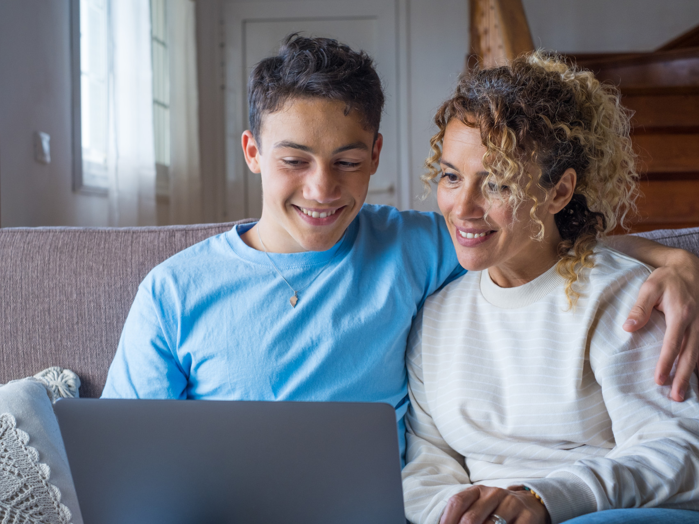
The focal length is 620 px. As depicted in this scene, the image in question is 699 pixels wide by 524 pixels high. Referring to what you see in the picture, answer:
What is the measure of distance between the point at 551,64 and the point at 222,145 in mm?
3475

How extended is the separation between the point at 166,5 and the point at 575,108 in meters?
3.15

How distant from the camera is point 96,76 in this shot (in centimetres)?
293

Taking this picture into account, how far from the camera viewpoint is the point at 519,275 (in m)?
1.08

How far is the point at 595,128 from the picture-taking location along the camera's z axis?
3.47ft

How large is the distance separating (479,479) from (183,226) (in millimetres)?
824

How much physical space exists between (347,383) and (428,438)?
7.1 inches

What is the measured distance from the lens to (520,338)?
3.34 feet

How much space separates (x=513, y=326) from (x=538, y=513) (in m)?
0.33

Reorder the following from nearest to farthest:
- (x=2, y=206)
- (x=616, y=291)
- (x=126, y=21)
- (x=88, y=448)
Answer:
(x=88, y=448), (x=616, y=291), (x=2, y=206), (x=126, y=21)

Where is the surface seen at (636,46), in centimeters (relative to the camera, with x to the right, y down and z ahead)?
(202, -152, 435)

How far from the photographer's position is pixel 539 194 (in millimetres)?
1018

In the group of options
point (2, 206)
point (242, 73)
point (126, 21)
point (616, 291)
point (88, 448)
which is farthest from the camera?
point (242, 73)

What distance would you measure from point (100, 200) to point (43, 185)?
19.0 inches

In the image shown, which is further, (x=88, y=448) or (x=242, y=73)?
(x=242, y=73)

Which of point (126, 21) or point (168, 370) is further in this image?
point (126, 21)

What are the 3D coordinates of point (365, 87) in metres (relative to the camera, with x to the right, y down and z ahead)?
(0.03, -0.31, 1.11)

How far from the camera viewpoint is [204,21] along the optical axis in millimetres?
4159

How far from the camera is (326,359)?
108 centimetres

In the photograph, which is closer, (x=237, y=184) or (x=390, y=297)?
(x=390, y=297)

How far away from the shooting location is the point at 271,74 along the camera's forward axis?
1114mm

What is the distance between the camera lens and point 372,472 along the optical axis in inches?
26.4

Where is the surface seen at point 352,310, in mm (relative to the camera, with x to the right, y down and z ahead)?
(6, 88, 1117)
